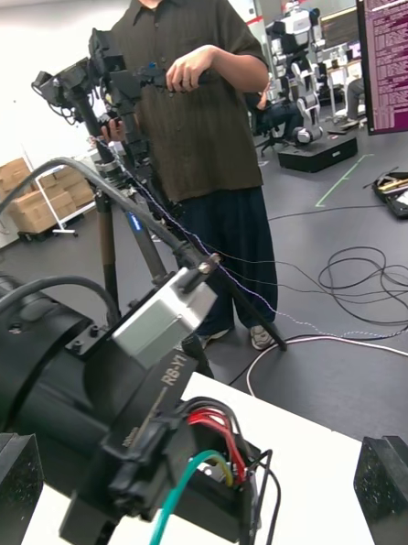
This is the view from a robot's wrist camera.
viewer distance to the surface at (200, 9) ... 41.2 inches
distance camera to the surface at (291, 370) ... 63.9 inches
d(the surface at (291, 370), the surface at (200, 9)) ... 55.3 inches
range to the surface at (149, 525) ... 17.2 inches
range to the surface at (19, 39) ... 169.6 inches
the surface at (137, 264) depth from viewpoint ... 124.4 inches
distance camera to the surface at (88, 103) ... 33.0 inches
